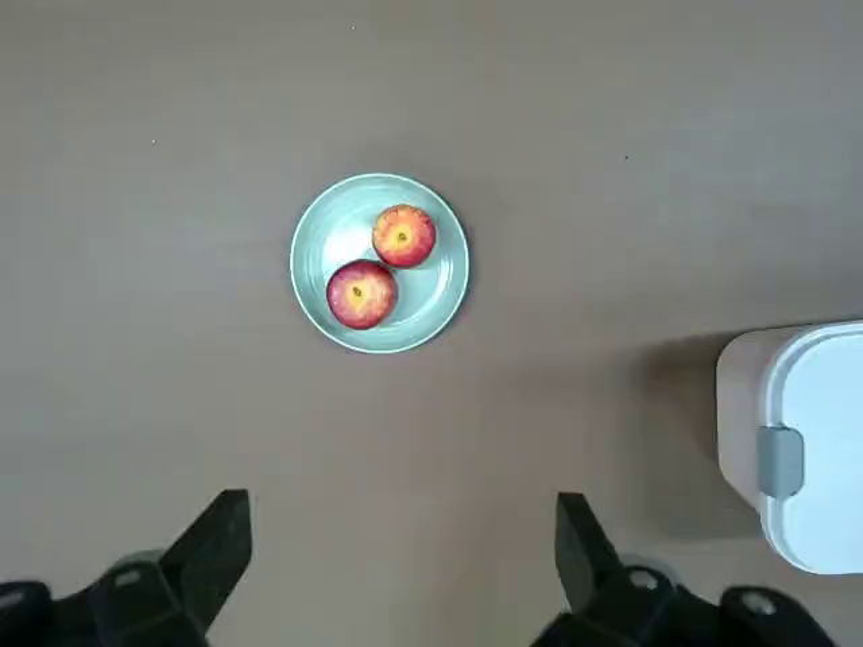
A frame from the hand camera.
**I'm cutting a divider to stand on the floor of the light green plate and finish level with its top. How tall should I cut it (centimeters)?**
2.0 cm

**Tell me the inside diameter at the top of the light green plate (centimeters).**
18.9 cm

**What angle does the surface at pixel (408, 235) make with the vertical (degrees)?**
82 deg

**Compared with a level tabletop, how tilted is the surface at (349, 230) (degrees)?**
4 deg

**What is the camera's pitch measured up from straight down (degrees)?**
6 deg

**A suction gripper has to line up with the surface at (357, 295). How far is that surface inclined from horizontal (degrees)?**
1 deg

